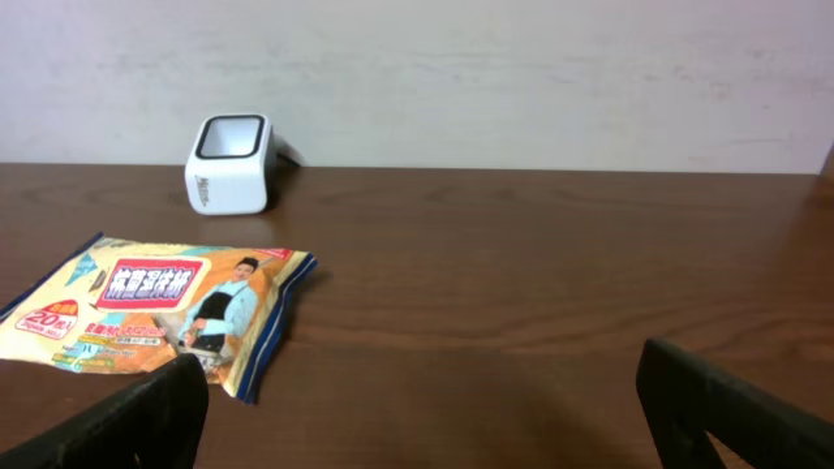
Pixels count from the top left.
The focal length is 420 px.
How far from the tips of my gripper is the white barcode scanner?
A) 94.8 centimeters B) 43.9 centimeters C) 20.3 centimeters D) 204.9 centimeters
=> B)
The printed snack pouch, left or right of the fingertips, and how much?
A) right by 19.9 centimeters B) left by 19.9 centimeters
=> B)
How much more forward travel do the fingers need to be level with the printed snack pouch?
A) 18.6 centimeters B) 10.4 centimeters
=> A)
